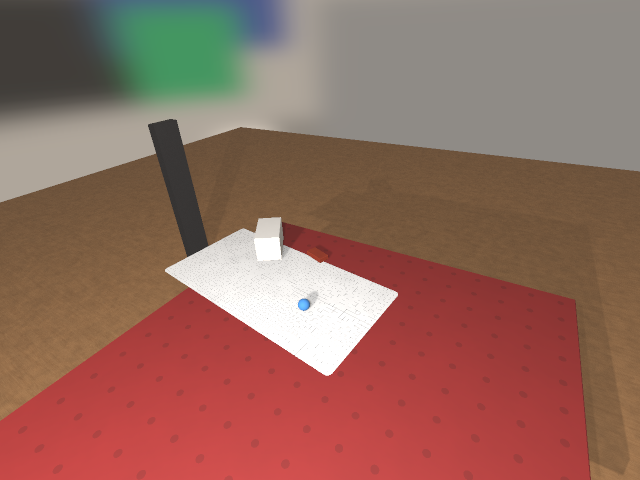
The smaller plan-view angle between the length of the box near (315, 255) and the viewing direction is 38 degrees.
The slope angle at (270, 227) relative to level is 0 degrees.
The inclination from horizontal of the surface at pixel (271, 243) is 89 degrees.
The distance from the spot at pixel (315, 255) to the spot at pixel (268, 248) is 0.127 metres.
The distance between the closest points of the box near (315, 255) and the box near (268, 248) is 0.069 metres.
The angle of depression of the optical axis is 31 degrees.
